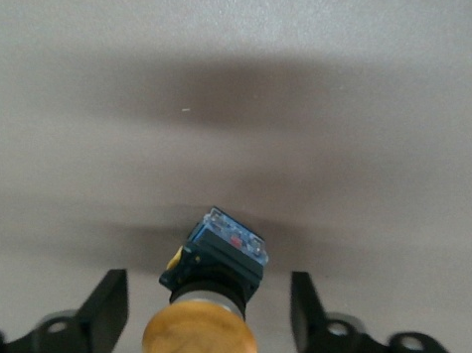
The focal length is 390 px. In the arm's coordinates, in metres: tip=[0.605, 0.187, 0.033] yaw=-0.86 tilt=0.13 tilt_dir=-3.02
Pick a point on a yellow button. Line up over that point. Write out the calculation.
Yellow button: at (200, 343)
Going straight down, the gripper lands at: (211, 289)
Gap right in the image: about 0.001 m
Gap up in the image: about 0.006 m, after correcting for the viewing angle (in raw pixels, the point is below the landing spot)
Image right, in the arm's axes = (cos(yaw), sin(yaw)) = (cos(-0.86), sin(-0.86)) = (0.652, -0.758)
Image up, in the arm's axes = (-sin(yaw), cos(yaw)) = (0.758, 0.652)
Move = gap right * image right + gap up * image up = 0.001 * (0.652, -0.758) + 0.006 * (0.758, 0.652) = (0.005, 0.003) m
Target = tip + move = (0.605, 0.187) + (0.005, 0.003) = (0.610, 0.190) m
Length of the move = sqrt(0.005^2 + 0.003^2) = 0.006 m
Lined up before moving (within 0.02 m)? 0.006 < 0.02, so yes
